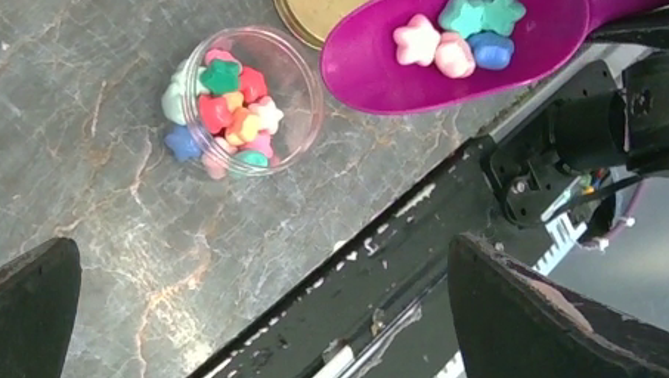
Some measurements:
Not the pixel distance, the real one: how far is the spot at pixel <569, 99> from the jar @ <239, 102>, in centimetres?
Around 30.9 centimetres, point to point.
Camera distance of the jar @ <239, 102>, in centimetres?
Roughly 38.3 centimetres from the viewpoint.
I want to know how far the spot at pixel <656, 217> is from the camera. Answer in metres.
Around 0.657 metres.
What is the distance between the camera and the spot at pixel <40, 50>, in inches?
The depth is 13.2 inches.
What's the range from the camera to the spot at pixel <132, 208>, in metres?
Roughly 0.357 metres from the viewpoint.
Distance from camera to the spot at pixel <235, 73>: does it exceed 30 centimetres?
Yes
